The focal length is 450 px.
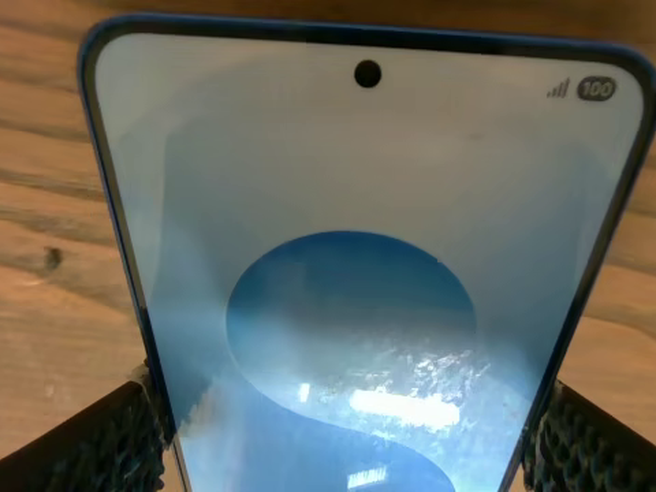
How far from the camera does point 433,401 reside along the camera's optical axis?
0.090 meters

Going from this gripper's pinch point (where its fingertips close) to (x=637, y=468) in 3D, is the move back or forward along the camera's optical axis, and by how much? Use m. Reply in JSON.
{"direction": "back", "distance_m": 0.034}

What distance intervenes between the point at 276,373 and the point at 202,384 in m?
0.016

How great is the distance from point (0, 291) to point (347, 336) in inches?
3.55

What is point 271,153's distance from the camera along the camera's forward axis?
0.071 metres

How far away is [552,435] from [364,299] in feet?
0.159

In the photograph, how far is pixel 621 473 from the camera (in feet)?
0.214

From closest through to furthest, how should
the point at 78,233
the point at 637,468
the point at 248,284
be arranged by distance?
the point at 637,468, the point at 248,284, the point at 78,233

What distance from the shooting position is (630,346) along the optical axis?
0.362ft

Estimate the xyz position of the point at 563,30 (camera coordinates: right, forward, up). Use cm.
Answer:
(4.5, 8.2, 4.1)

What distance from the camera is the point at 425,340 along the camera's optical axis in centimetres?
8.4

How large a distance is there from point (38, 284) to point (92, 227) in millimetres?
23

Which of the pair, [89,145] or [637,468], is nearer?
[637,468]

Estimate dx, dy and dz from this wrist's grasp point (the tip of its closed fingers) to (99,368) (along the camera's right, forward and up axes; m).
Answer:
(-0.066, 0.028, 0.001)

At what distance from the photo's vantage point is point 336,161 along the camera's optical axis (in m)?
0.071

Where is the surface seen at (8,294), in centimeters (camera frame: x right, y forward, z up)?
(-7.9, 11.4, -1.2)

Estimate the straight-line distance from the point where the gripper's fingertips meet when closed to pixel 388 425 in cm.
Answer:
1.0

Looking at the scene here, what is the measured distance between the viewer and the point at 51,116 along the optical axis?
0.312 ft

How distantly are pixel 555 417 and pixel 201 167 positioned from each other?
82 mm

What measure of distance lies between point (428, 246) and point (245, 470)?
67mm

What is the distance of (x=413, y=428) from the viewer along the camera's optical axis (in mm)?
93

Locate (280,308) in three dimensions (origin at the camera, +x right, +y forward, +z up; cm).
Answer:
(-0.9, 8.3, -1.1)

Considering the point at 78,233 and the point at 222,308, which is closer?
the point at 222,308

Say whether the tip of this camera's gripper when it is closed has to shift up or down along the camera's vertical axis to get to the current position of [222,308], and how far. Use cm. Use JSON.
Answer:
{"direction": "up", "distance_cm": 2.2}

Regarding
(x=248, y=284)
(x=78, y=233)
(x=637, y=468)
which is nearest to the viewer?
(x=637, y=468)

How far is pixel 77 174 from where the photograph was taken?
0.327 feet
